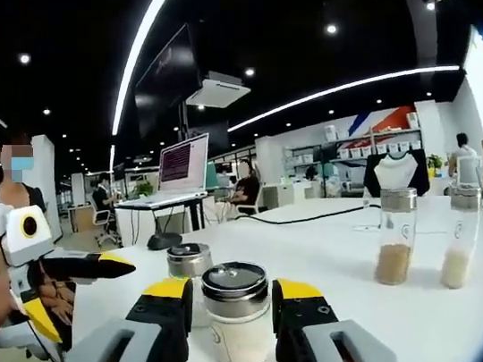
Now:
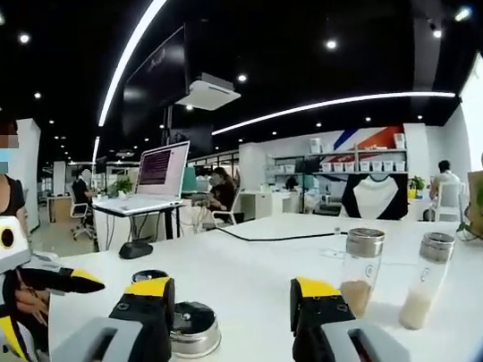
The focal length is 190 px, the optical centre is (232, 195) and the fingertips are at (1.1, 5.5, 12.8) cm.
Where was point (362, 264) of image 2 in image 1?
[397, 226]
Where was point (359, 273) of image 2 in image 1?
[395, 236]
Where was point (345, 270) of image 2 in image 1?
[382, 234]
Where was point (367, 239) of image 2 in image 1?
[399, 192]
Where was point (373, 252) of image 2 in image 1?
[408, 206]
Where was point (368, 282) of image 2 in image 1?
[406, 244]
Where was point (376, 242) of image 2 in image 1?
[410, 195]
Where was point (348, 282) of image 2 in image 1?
[387, 246]
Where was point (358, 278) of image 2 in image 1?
[395, 241]
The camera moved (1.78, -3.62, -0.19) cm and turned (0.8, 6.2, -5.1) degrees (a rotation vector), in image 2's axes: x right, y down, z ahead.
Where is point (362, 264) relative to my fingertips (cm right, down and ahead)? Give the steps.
Same point in image 1: (397, 226)
Lens distortion: too large to triangulate
Depth ≈ 17.7 cm
Right of the camera ≈ 15.7 cm
Down from the camera ≈ 8.3 cm
Offset = (right, down, depth) − fingertips = (15.7, 8.3, 17.7) − (1.1, 5.5, 12.8) = (14.6, 2.8, 4.9) cm
Between the fingers? no
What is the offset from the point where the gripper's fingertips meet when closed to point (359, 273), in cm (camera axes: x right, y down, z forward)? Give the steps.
Same point in image 1: (395, 236)
Lens distortion: too large to triangulate
Depth ≈ 17.9 cm
Right of the camera ≈ 15.5 cm
Down from the camera ≈ 9.6 cm
Offset = (right, down, depth) − fingertips = (15.5, 9.6, 17.9) − (1.1, 5.5, 12.8) = (14.4, 4.1, 5.1) cm
Between the fingers? no
